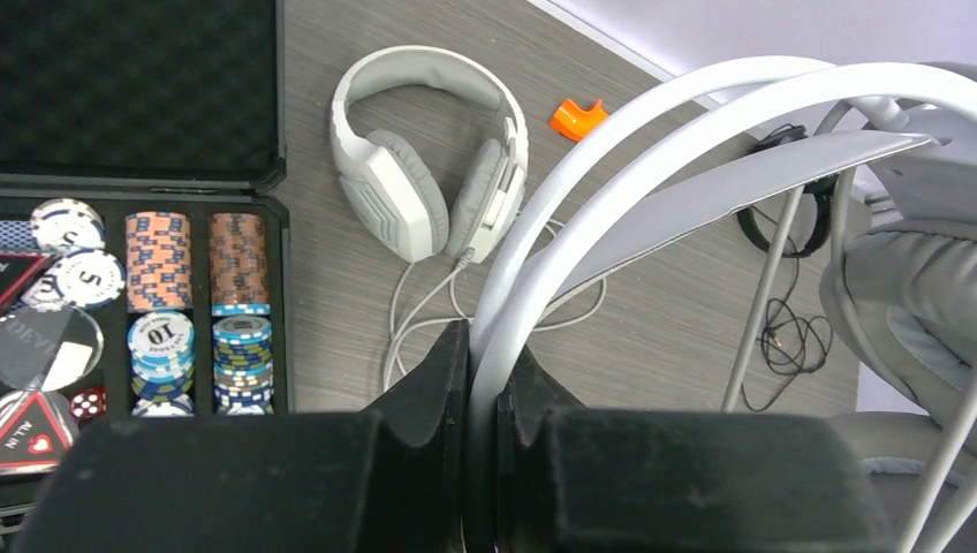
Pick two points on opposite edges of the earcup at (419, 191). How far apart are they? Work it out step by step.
Physical size ≈ 10.3 cm
Endpoints: (383, 130), (447, 238)
Apparent size = √((447 − 383)² + (238 − 130)²) = 126 px
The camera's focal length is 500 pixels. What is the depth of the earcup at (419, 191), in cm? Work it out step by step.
Depth = focal length × physical size / apparent size = 500 × 10.3 / 126 = 40.9 cm
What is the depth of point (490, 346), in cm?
10.3
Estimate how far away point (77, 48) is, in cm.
31.7
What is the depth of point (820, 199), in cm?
70.1
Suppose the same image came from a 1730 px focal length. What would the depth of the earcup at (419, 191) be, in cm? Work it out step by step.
Depth = focal length × physical size / apparent size = 1730 × 10.3 / 126 = 141.4 cm
